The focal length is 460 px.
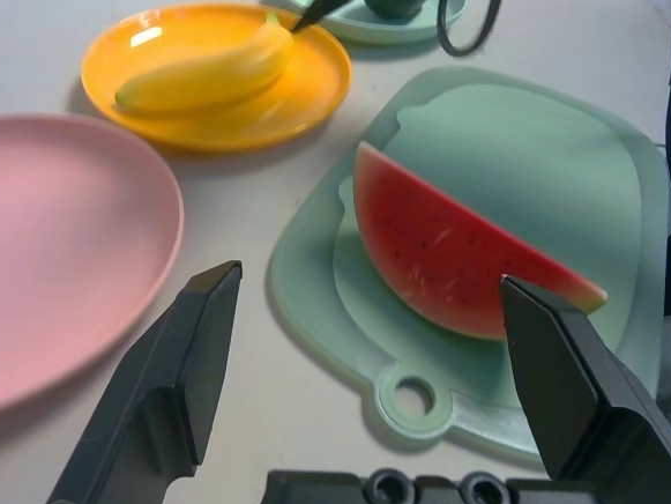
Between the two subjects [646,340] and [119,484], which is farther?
[646,340]

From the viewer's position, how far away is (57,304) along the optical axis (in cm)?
20.9

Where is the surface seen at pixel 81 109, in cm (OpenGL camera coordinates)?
(-18.0, 10.1, -32.3)

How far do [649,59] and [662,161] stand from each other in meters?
0.184

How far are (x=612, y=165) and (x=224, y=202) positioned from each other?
0.266 metres

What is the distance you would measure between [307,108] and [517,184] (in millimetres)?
156

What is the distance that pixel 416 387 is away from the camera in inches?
7.77

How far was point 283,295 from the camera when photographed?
22.6 cm

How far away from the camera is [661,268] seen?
25.5 cm

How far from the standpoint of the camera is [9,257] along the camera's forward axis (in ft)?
0.737

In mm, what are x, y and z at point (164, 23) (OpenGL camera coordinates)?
(-142, 190, -379)

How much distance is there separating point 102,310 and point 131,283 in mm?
18

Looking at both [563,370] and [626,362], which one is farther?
[626,362]

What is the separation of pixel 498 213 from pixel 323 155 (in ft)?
0.386

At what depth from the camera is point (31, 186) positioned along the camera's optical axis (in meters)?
0.255

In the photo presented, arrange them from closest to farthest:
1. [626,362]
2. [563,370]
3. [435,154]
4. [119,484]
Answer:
[119,484] → [563,370] → [626,362] → [435,154]

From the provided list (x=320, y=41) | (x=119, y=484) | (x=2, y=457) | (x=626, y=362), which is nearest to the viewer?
(x=119, y=484)

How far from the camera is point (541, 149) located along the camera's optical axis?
328mm

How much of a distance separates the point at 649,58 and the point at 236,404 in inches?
19.81

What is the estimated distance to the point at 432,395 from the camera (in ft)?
0.631

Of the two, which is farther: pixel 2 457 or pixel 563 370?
pixel 2 457

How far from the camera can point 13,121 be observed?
0.889 feet

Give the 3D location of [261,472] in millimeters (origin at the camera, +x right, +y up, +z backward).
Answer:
(-28, -84, -172)
